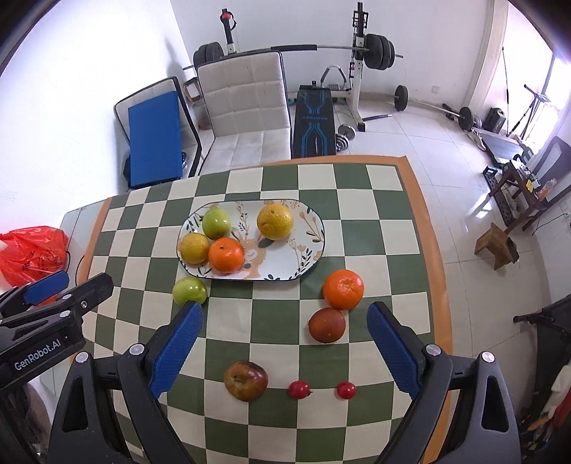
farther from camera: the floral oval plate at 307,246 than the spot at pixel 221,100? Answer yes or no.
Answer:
No.
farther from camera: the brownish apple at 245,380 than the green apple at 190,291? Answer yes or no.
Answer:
No.
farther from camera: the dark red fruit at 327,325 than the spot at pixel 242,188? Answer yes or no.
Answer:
No.
